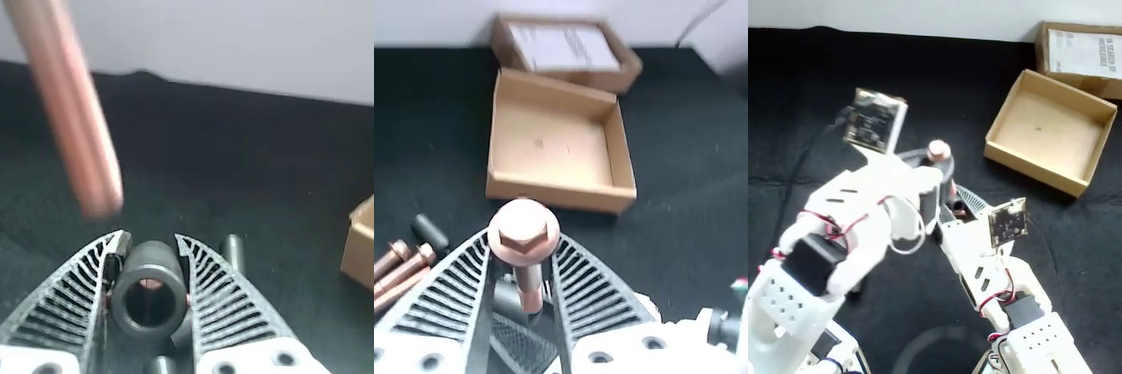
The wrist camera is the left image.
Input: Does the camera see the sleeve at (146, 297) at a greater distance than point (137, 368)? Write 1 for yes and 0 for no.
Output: 0
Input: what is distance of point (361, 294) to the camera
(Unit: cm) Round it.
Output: 24
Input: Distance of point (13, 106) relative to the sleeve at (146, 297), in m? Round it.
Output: 0.43
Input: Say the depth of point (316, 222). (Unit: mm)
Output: 285
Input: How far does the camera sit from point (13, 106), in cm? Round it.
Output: 47
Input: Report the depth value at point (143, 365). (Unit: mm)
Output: 207
